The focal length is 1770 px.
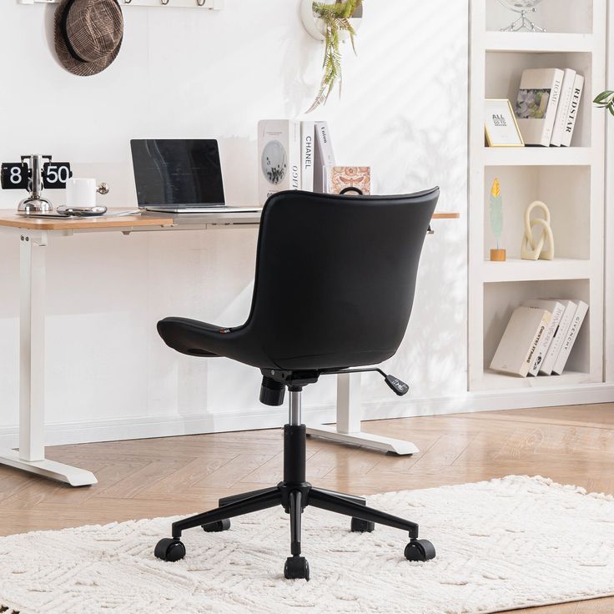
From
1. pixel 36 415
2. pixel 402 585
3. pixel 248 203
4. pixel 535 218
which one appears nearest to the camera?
pixel 402 585

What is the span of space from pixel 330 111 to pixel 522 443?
1.42m

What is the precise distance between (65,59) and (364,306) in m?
2.34

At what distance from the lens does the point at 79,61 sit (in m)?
5.88

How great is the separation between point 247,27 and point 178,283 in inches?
37.1

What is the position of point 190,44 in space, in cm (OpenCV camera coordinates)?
(-41, -91, 616)

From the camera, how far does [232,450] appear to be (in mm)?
5931

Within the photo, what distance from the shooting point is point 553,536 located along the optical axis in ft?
14.3

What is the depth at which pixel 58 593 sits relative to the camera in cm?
372

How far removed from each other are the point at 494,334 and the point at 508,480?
2.48 metres

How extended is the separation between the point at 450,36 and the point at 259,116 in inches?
34.6

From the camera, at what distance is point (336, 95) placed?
650 centimetres

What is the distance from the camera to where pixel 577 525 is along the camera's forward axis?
14.8 ft

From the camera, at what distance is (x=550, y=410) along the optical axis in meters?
7.02

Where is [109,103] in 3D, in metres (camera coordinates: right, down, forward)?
(-0.67, -0.69, 6.00)

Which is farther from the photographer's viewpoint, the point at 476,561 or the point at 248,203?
the point at 248,203

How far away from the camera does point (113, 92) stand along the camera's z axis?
6.01 meters

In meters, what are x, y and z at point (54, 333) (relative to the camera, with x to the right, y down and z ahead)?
(-0.86, 0.09, 6.00)

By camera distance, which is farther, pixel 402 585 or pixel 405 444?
pixel 405 444

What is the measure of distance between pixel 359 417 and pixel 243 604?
8.42 ft

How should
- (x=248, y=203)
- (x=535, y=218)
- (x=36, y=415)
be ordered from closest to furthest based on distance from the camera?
(x=36, y=415)
(x=248, y=203)
(x=535, y=218)

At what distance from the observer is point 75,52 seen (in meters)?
5.81

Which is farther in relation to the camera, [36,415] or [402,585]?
[36,415]
